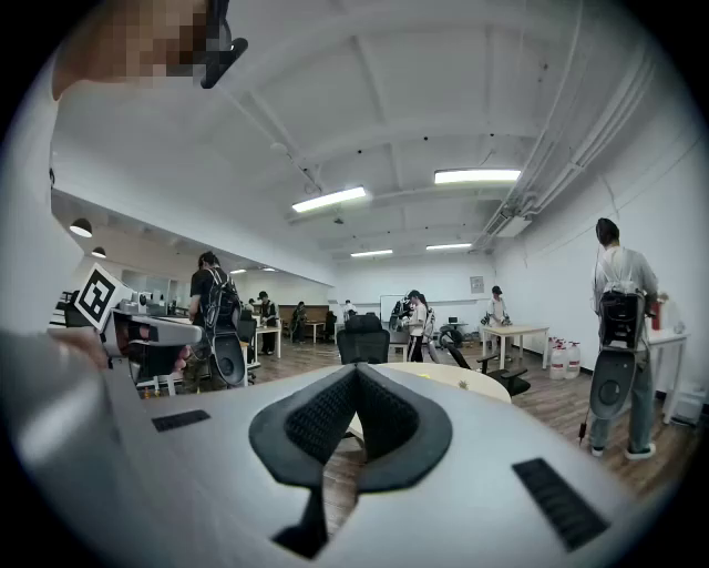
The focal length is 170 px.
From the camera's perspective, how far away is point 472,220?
3.973 metres

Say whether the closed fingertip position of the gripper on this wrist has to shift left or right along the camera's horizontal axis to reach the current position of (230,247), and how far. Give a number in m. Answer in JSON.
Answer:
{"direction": "left", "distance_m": 2.441}

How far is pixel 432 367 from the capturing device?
48.25 inches

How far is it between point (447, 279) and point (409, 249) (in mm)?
1710

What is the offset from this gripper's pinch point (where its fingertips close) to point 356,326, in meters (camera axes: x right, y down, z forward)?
(0.003, 0.396, 1.542)

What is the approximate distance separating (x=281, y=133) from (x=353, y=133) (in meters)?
1.138

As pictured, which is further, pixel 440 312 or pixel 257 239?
pixel 440 312

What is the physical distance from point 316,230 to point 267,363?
3.951 meters

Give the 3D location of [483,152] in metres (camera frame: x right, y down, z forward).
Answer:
(2.220, -2.265, 2.061)

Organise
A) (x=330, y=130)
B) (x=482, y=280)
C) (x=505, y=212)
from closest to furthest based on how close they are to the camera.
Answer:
(x=330, y=130)
(x=505, y=212)
(x=482, y=280)

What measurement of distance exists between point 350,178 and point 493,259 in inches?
215.19

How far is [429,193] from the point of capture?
10.453ft

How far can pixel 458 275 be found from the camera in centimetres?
537.6

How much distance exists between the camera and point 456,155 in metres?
2.290

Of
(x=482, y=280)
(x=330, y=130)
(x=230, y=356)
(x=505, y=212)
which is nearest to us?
(x=230, y=356)

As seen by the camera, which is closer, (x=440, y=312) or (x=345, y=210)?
(x=345, y=210)

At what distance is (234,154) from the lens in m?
2.168

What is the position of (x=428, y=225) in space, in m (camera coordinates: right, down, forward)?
(2.072, -1.629, 4.499)

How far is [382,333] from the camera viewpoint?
166.6cm

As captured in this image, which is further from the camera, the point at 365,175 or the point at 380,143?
the point at 365,175

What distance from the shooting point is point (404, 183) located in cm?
314.2

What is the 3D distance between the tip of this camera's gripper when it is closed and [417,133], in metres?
3.112

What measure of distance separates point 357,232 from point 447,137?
350.7cm

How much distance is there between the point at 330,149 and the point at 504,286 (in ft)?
19.453

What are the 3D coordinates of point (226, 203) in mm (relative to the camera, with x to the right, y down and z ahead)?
(-2524, -1523, 2594)

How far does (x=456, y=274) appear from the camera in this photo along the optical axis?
5.395 m

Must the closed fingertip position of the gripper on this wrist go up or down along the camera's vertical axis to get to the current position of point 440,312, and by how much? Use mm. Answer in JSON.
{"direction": "down", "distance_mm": 995}
